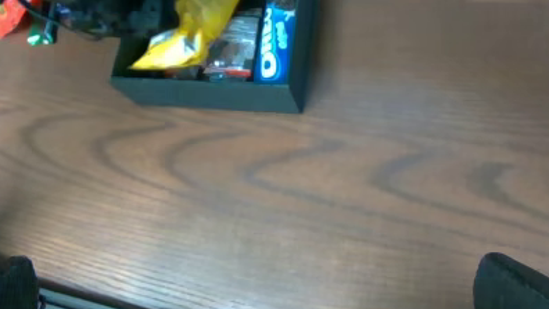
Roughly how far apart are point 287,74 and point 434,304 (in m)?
0.26

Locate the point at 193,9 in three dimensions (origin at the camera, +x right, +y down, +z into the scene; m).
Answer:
(-0.084, -0.151, 0.453)

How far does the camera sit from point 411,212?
0.45m

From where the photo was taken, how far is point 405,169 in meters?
0.46

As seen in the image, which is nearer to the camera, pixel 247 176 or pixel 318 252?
pixel 318 252

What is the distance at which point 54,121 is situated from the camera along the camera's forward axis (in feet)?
1.85

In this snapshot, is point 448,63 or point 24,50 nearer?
point 448,63

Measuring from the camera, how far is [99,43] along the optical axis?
0.58m

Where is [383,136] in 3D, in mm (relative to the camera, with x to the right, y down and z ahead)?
(112, -19, 474)

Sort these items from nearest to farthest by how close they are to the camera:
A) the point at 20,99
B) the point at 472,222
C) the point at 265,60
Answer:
the point at 472,222, the point at 265,60, the point at 20,99

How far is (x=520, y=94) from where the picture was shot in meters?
0.46

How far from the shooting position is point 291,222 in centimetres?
46.9

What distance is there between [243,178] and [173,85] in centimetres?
12.6

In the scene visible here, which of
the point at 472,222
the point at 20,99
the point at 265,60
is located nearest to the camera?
the point at 472,222

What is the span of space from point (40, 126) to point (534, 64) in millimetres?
578

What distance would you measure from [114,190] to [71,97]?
0.485 feet

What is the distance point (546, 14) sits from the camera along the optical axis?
47.4 cm

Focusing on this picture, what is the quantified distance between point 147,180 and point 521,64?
16.50 inches

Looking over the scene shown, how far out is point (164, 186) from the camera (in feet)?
1.67

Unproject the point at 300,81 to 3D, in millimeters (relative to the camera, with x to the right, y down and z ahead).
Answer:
(27, -80, 487)

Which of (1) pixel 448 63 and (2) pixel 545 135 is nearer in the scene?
(2) pixel 545 135

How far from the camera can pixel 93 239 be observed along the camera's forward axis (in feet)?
1.67

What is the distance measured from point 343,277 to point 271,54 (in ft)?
0.78
